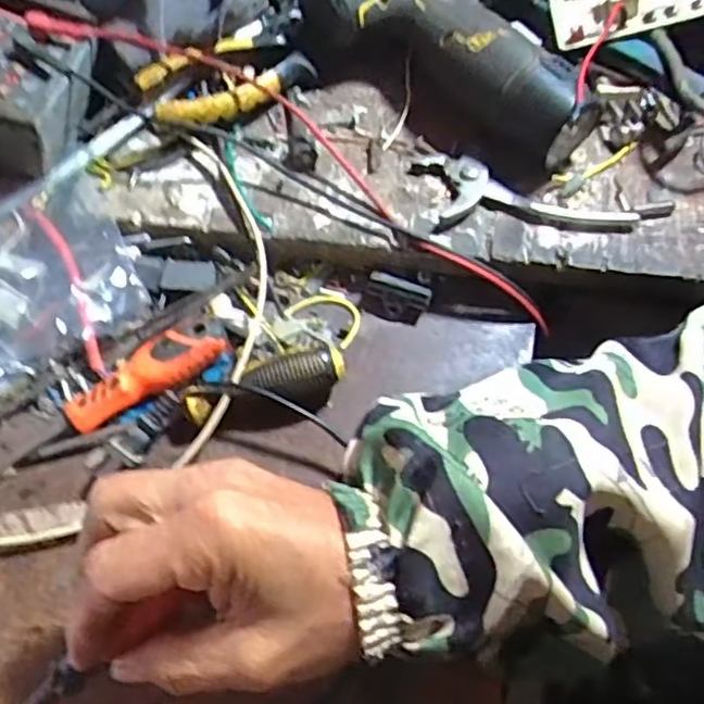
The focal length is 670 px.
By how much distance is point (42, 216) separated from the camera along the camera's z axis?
1.335 feet

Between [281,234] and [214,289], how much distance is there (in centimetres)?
5.2

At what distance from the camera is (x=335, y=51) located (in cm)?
42.2

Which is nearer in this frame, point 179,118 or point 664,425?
point 664,425

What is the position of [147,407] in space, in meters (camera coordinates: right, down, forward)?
(-0.113, 0.031, 0.369)

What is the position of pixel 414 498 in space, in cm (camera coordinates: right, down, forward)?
(2.4, 5.6, 25.7)

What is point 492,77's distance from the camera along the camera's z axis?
379mm

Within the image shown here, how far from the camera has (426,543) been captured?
0.25 metres

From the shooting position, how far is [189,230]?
1.309 ft

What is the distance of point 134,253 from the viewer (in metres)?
0.40

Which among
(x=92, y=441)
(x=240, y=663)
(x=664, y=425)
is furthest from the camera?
(x=92, y=441)

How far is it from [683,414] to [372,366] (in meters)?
0.16

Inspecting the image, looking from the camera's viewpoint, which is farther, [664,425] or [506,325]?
[506,325]

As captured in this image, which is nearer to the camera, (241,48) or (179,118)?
(179,118)

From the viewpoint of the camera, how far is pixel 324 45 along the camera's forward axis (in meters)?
0.42

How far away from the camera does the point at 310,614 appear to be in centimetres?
24.2

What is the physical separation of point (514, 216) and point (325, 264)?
0.381 ft

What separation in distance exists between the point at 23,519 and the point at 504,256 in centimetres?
29.6

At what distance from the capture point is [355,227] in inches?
15.38

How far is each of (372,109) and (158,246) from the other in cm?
16.7

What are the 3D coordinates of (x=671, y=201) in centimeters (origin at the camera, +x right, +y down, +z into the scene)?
(18.8, -8.8, 39.1)

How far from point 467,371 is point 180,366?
16.1cm

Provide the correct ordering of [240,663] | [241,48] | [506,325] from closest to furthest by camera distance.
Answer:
[240,663]
[506,325]
[241,48]
